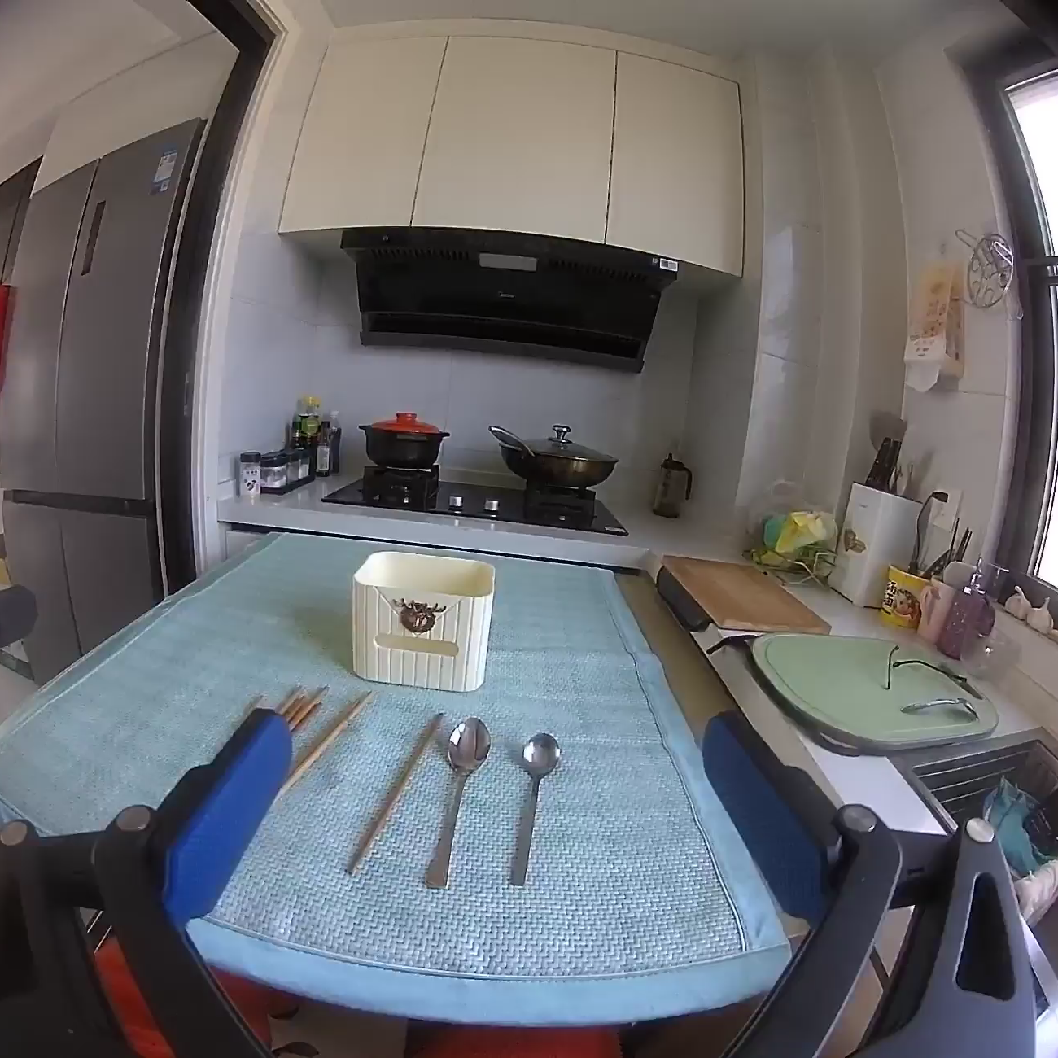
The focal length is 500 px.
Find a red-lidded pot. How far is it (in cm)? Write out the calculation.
Position in the image: (405, 442)
Edges: (365, 440), (442, 440)
Size in the image = 442 - 365 = 77 px
Real size ≈ 20.8 cm
Depth = focal length · real size / size in the image = 500 · 20.8 / 77 = 135.1 cm
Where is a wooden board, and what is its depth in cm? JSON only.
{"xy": [740, 596], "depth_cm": 76.7}
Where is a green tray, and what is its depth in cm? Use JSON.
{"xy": [830, 681], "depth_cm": 51.0}
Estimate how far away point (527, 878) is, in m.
0.333
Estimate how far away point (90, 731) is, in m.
0.377
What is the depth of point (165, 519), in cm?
103.5
